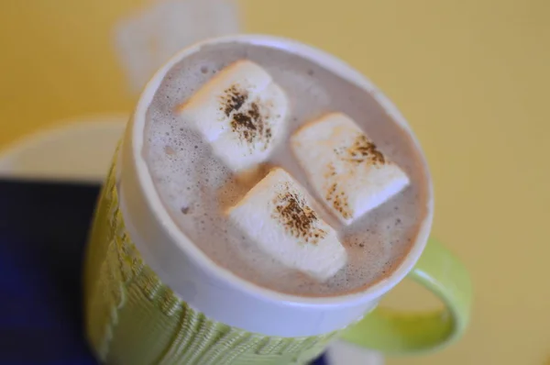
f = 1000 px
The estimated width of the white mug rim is 7.8 cm.
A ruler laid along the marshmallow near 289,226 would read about 3.0 cm.
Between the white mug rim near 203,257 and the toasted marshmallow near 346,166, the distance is 5.4 cm.
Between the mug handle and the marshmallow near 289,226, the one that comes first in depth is the marshmallow.
